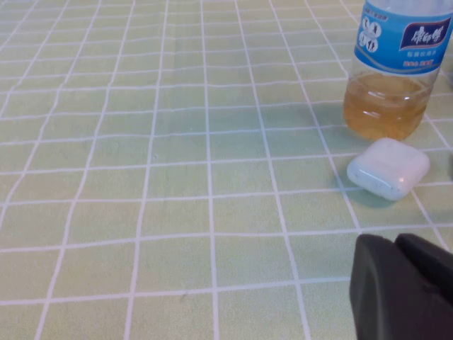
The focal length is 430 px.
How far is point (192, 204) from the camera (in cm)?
30.5
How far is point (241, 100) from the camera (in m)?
0.407
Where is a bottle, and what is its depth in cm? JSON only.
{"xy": [403, 35], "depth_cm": 29.1}
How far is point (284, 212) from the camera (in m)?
0.297
